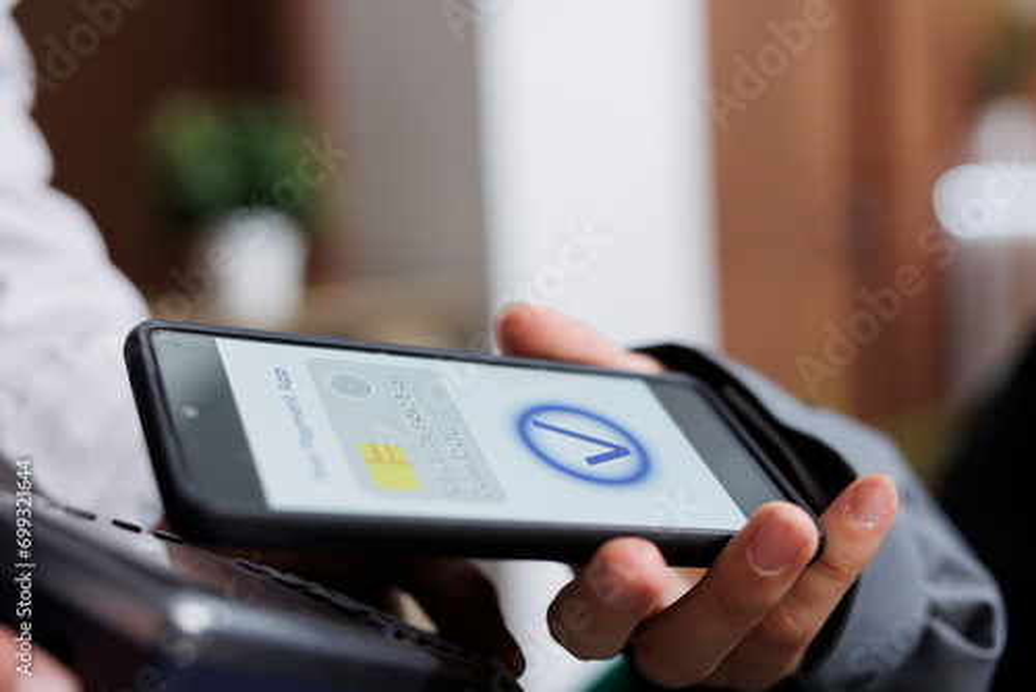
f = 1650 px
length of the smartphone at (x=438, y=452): 166 millimeters.
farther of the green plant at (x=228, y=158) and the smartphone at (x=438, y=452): The green plant.
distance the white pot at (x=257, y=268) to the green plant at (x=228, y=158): 80 millimeters.
